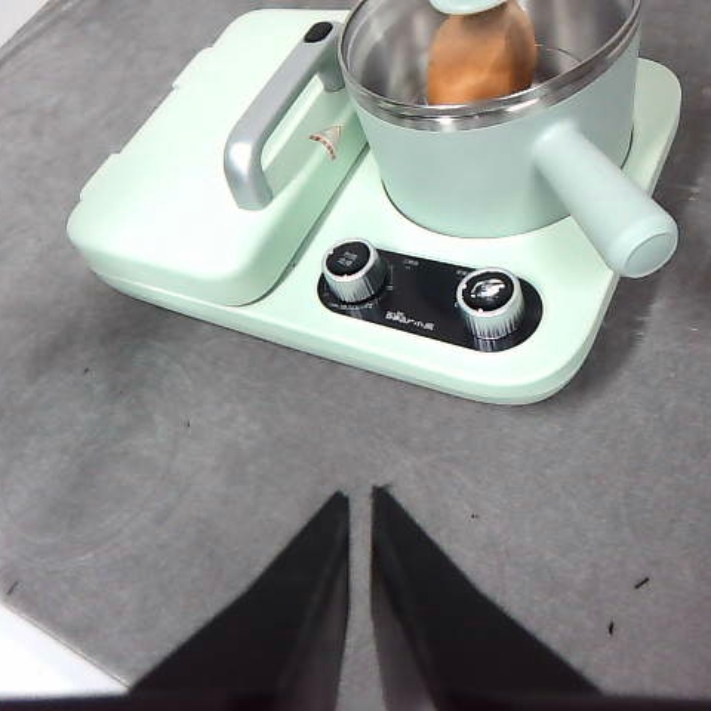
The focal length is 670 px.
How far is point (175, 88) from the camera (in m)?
0.525
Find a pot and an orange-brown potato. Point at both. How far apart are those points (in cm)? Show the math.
Pot: at (495, 162), depth ≈ 33.7 cm
Orange-brown potato: at (479, 58), depth ≈ 35.3 cm
Gap across the image ≈ 5.9 cm
Depth gap = 35.3 - 33.7 = 1.6 cm
Distance = √(gap across the image² + depth gap²) = √(5.9² + 1.6²) = 6.1 cm
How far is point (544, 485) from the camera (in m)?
0.356
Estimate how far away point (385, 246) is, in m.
0.408
